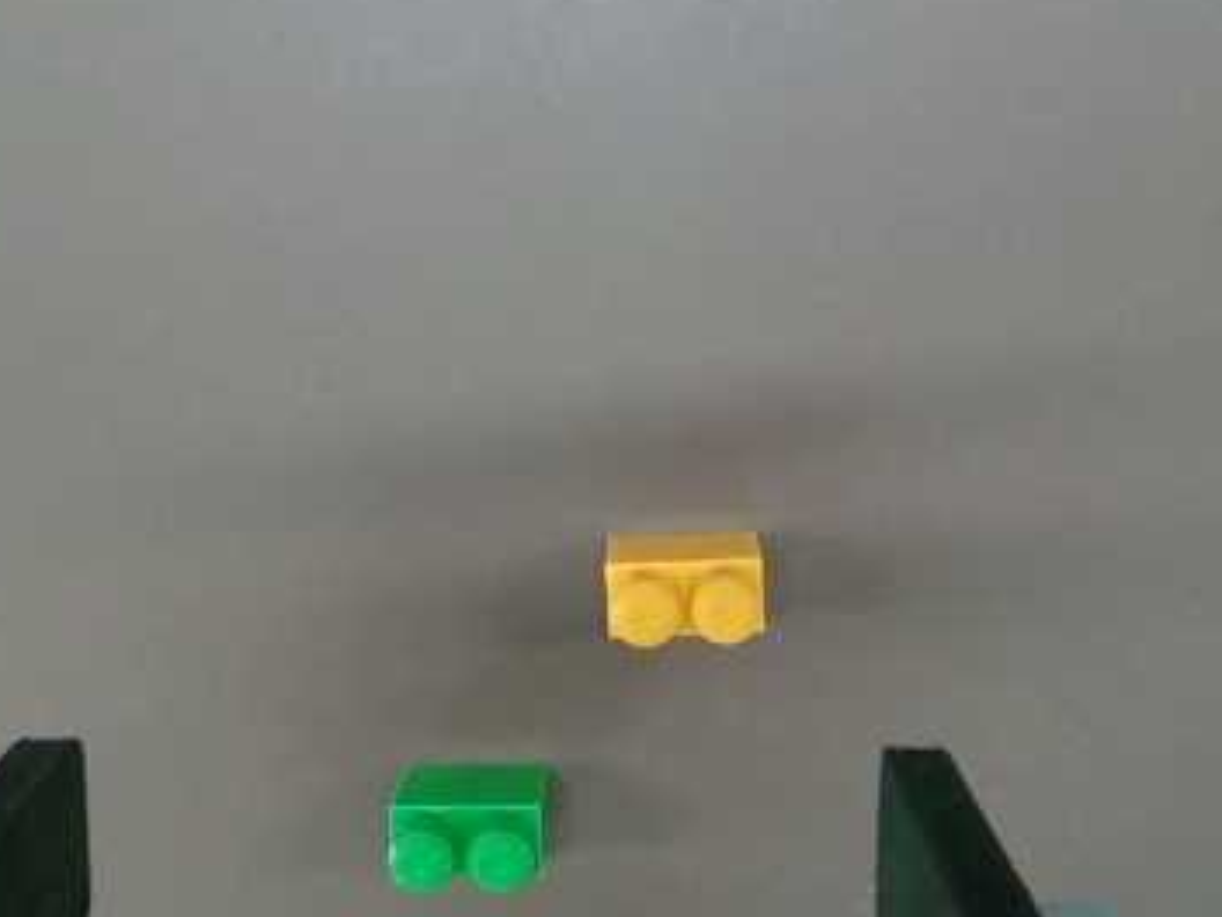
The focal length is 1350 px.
**Question:** Is the yellow block at column 685, row 585 too wide for the fingers, given they open to 3 centimetres?
(A) Yes (B) No
**Answer:** A

**Question:** Toward the green brick at column 477, row 828: must the yellow block at column 685, row 585 shift left or right in the frame?
(A) left (B) right
**Answer:** A

**Question:** Is the green brick at column 477, row 828 less than 10 centimetres wide from edge to edge?
(A) Yes (B) No
**Answer:** A

**Question:** From the yellow block at column 685, row 585, is the green brick at column 477, row 828 down or up in the frame?
(A) down (B) up
**Answer:** A

